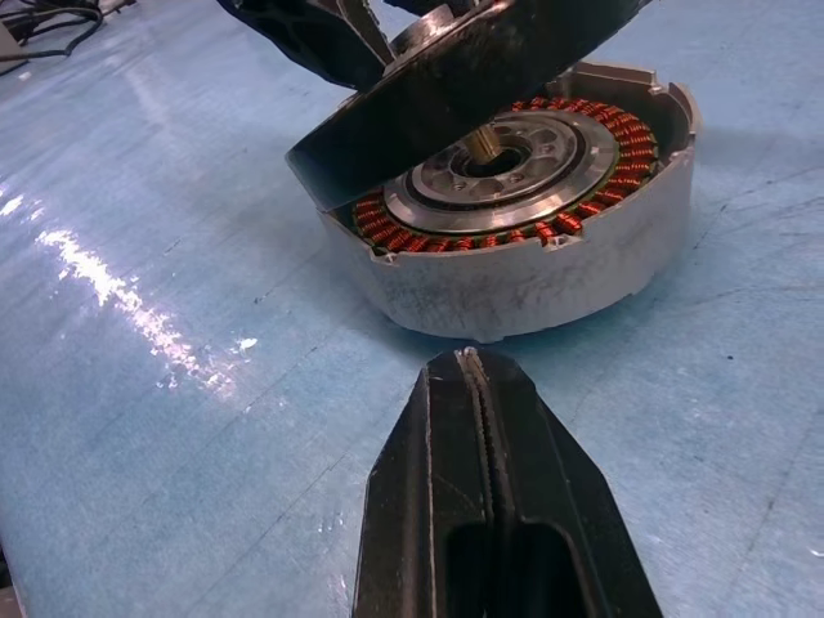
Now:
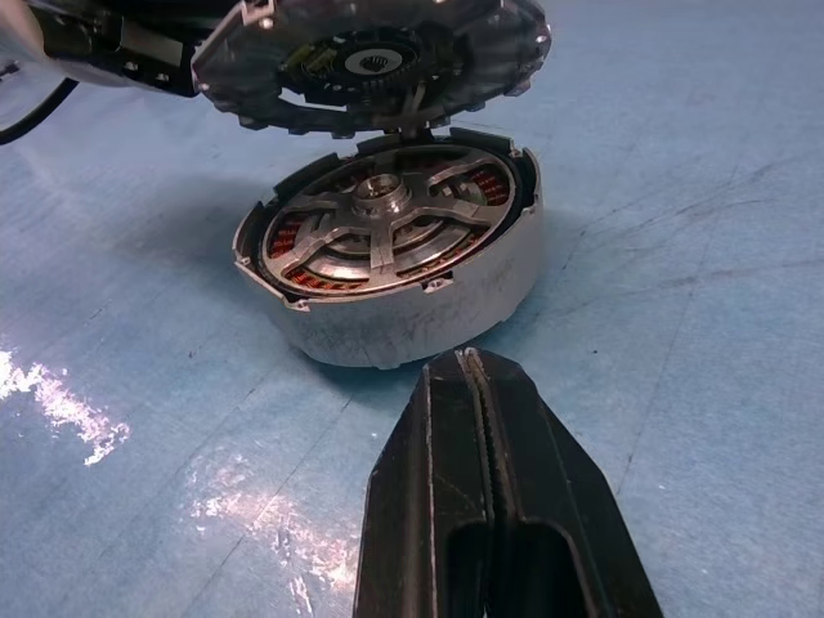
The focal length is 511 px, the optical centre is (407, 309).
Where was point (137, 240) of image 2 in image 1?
[219, 175]
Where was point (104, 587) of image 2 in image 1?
[143, 537]
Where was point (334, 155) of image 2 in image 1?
moved
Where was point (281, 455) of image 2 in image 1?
[336, 426]
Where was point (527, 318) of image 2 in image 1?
[642, 305]
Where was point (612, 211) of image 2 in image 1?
[767, 183]
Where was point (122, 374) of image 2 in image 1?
[188, 313]
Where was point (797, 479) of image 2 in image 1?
out of view
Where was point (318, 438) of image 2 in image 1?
[379, 413]
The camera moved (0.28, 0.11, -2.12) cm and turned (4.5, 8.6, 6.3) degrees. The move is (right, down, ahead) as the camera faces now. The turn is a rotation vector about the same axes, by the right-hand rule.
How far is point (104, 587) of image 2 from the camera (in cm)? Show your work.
Same point in image 1: (143, 537)
Lens distortion: small
With the camera's turn undone = (143, 537) rotated by (-4.5, -8.6, -6.3) degrees = (56, 649)
Disparity in y = 649 − 587 = 62 px
Pixels from centre = 649 − 309 = 340 px
Depth = (focal length × move down − pixels from centre × move ahead) ÷ disparity = (511 × 0.11 − 340 × (-2.12)) ÷ 62 = (56.21 − (-720.8)) ÷ 62 = 777.01 ÷ 62 = 12.5 cm
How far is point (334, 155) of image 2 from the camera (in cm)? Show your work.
Same point in image 1: it moved, so can't triangulate
Depth by eye ≈ 18.9 cm
